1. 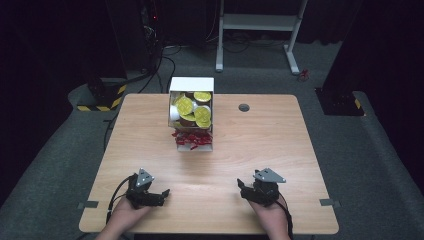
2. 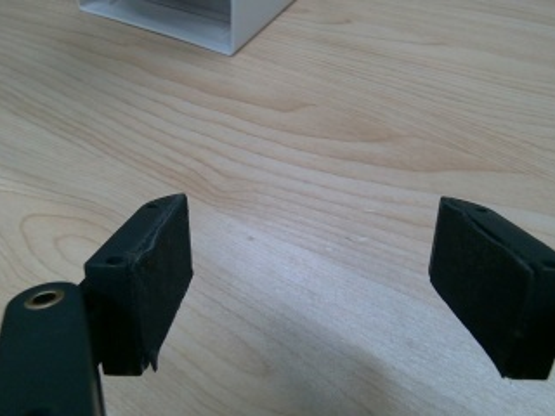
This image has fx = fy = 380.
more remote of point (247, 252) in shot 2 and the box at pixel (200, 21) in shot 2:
box at pixel (200, 21) in shot 2
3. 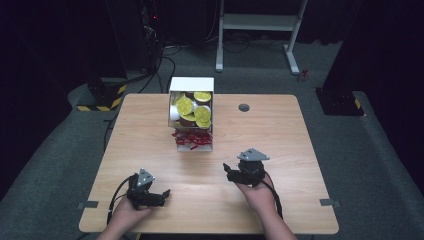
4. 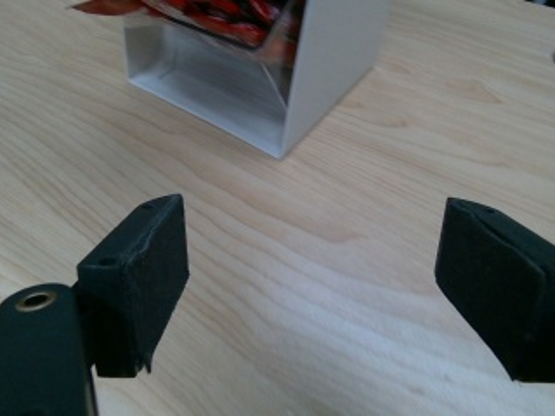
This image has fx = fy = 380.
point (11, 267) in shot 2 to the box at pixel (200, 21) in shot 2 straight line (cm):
19.6
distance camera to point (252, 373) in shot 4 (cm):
15.5
